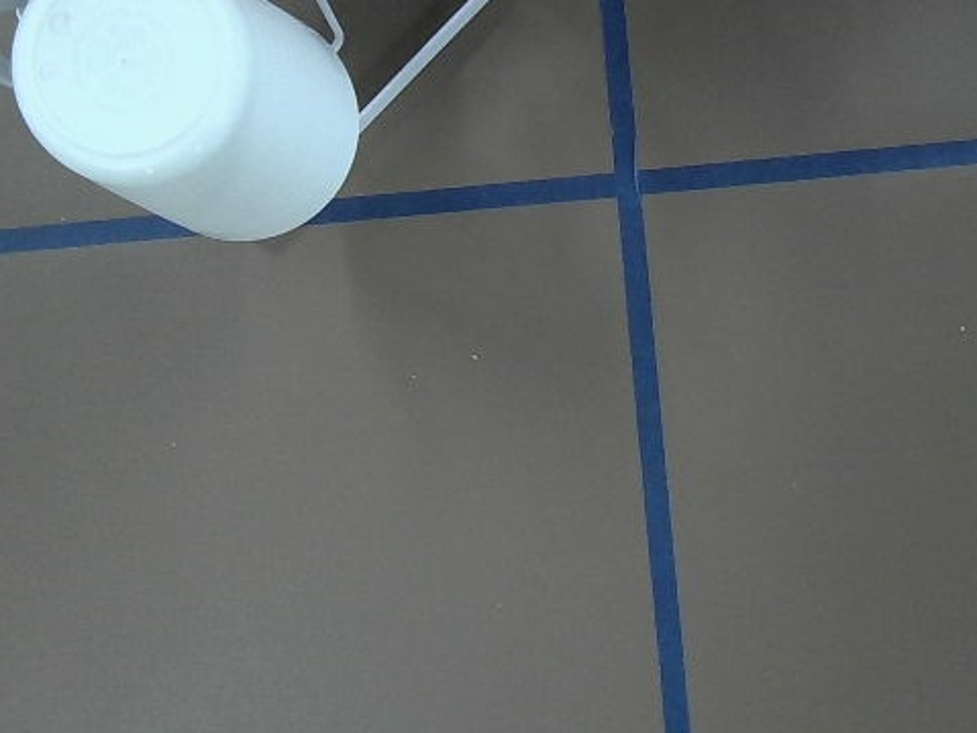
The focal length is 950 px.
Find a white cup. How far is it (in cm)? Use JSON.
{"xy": [170, 84], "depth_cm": 22.4}
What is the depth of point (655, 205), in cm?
37.5
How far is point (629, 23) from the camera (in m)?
0.38
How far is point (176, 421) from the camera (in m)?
0.38
